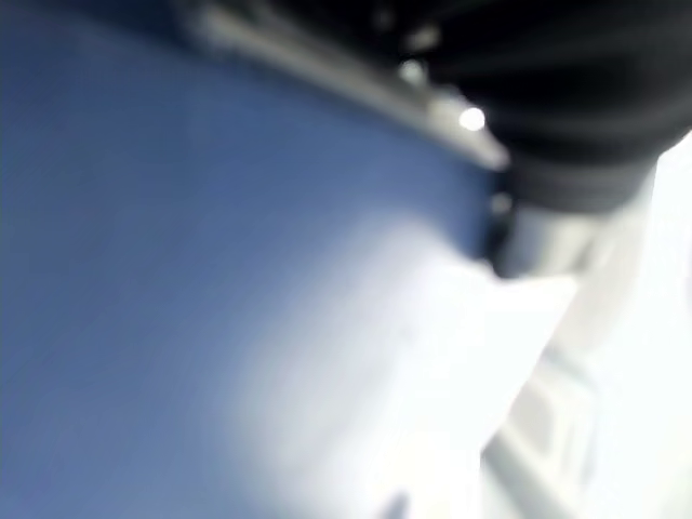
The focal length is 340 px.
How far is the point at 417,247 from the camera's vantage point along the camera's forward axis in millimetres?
132

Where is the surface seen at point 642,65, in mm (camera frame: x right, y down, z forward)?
(79, -58, 91)

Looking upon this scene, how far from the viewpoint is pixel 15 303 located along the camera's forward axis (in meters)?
0.091

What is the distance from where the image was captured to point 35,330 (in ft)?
0.290

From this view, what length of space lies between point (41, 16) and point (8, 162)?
0.040 meters

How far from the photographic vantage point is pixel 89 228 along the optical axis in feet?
0.353

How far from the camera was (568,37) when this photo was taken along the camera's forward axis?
7.4 cm

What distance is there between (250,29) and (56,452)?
0.447ft

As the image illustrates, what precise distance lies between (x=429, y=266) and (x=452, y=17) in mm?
82

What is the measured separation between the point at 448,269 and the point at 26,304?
0.468 feet

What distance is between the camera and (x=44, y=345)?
87 mm

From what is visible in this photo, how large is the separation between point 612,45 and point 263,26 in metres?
0.085

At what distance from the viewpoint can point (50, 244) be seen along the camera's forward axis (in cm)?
10.4

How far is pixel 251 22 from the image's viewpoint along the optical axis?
3.29 inches

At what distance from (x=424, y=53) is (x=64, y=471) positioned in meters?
0.178

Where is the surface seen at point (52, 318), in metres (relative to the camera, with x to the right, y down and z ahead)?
(-0.085, 0.011, 0.095)

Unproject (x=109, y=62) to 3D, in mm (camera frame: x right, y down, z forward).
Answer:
(-71, -63, 98)

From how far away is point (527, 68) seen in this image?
8.2 cm
